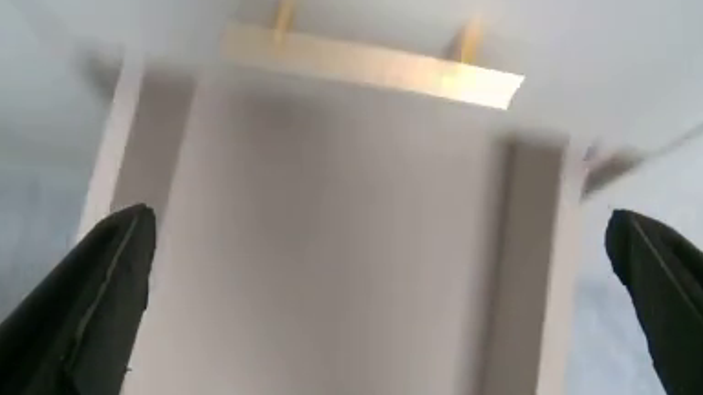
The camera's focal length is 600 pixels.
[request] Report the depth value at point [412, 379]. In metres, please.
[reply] 0.53 metres
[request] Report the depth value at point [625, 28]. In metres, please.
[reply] 0.26 metres
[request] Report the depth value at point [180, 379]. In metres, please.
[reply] 0.53 metres
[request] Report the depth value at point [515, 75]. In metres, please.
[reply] 0.32 metres
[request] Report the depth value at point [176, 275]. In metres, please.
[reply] 0.55 metres
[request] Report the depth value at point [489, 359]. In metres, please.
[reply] 0.53 metres
